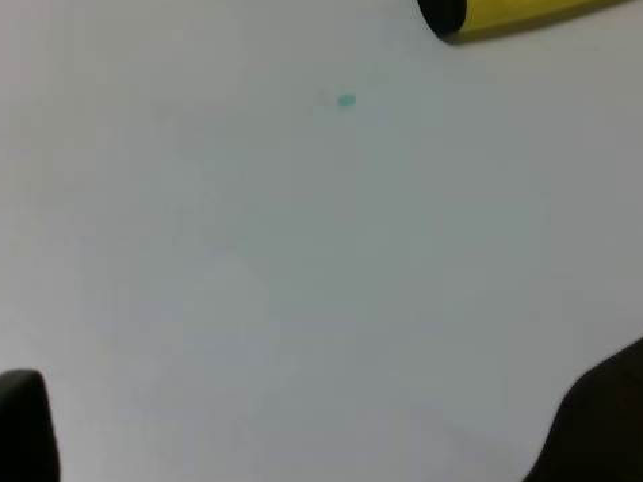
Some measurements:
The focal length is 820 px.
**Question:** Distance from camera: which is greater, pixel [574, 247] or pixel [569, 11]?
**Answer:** pixel [569, 11]

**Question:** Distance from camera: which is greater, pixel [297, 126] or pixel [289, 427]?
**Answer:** pixel [297, 126]

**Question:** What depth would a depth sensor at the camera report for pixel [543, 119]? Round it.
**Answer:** ~43 centimeters

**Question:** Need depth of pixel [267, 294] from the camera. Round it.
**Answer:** ~38 centimeters

